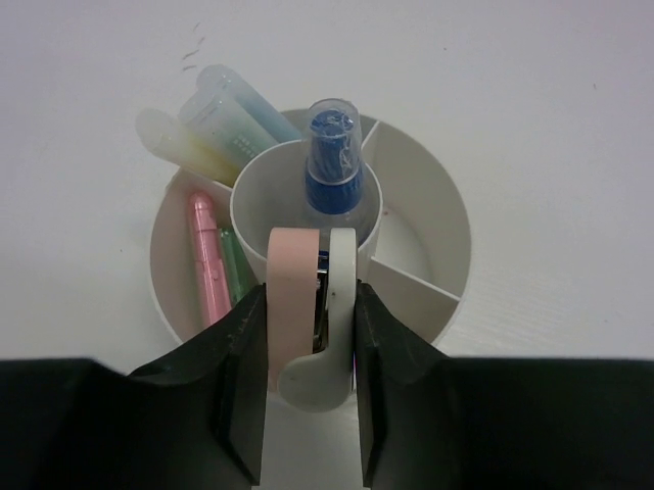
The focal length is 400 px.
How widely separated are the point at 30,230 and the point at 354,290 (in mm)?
285

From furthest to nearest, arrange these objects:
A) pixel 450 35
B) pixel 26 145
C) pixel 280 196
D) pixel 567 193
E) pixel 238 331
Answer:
pixel 450 35 → pixel 26 145 → pixel 567 193 → pixel 280 196 → pixel 238 331

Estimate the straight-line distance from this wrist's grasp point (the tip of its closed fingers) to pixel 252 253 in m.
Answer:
0.027

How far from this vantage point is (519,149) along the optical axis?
0.321m

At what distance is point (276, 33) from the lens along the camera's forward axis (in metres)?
0.385

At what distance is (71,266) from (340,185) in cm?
23.1

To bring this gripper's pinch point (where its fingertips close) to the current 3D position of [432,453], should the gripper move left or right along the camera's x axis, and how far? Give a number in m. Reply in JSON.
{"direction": "right", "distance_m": 0.016}

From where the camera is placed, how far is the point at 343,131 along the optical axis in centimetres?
12.8

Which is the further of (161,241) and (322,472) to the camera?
(322,472)

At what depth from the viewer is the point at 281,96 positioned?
348 mm

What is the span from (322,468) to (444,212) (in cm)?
15.6

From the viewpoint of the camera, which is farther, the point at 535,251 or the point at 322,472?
the point at 535,251

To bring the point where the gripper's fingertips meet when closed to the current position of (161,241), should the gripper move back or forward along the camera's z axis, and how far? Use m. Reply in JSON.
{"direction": "forward", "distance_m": 0.043}

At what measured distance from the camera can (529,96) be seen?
0.346 meters

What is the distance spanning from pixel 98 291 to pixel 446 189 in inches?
9.23

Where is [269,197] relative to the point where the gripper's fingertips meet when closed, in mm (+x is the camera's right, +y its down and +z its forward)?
(-21, -40, 28)

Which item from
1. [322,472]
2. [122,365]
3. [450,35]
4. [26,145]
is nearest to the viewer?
[322,472]

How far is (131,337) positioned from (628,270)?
13.29 inches

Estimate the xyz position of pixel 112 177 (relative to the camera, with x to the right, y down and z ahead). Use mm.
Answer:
(-171, -54, 312)

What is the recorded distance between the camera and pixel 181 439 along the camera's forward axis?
55 millimetres

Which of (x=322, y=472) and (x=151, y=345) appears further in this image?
(x=151, y=345)

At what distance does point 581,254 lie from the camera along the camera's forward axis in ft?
0.916

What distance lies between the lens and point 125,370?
24.7 cm

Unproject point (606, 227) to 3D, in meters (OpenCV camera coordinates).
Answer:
(0.200, -0.013, 0.288)

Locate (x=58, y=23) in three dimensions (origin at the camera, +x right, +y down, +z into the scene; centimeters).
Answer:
(-27.0, -22.0, 39.3)

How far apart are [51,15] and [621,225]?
1.803 feet

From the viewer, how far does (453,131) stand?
0.329m
